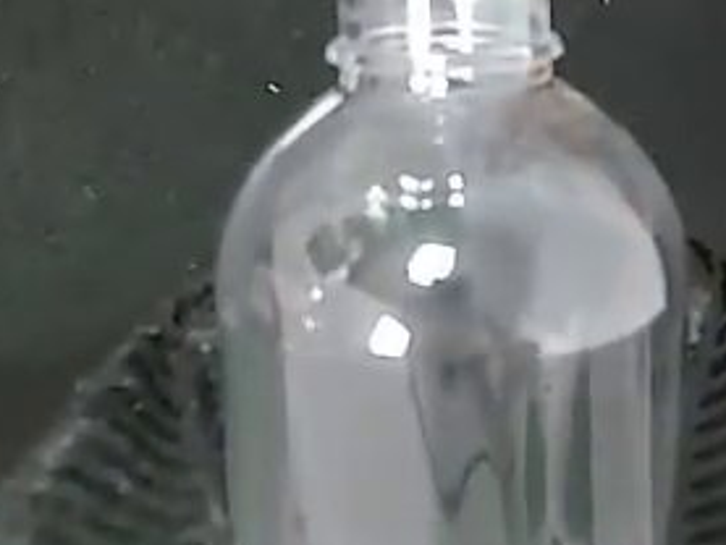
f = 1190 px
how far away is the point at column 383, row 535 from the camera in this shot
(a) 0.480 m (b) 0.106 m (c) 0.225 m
(b) 0.106 m
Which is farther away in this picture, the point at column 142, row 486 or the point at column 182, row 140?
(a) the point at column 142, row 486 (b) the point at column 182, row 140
(b) the point at column 182, row 140
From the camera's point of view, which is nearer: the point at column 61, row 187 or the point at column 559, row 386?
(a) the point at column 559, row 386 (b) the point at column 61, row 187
(a) the point at column 559, row 386
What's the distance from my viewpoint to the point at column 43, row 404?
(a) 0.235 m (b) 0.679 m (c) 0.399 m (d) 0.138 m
(a) 0.235 m
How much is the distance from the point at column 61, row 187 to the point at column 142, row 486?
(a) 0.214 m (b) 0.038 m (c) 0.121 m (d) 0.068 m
(c) 0.121 m
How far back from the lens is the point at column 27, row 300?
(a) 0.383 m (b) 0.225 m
(b) 0.225 m
